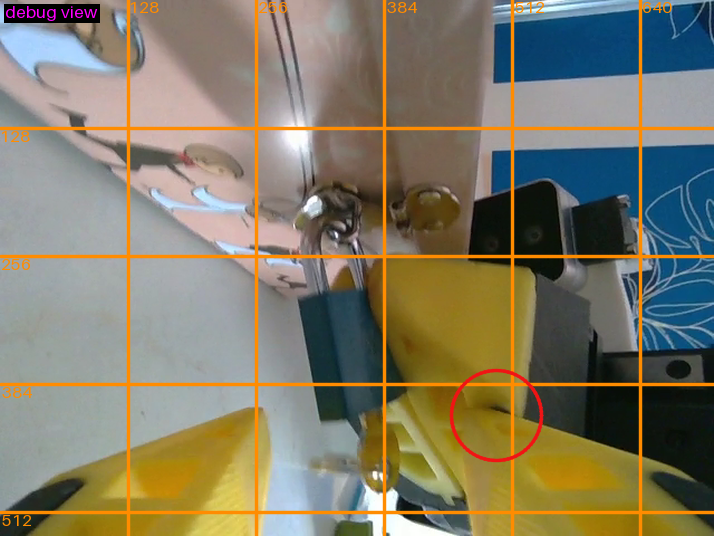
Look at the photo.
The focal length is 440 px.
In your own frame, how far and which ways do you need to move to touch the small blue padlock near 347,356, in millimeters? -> left: 4mm / up: 19mm / forward: 1mm
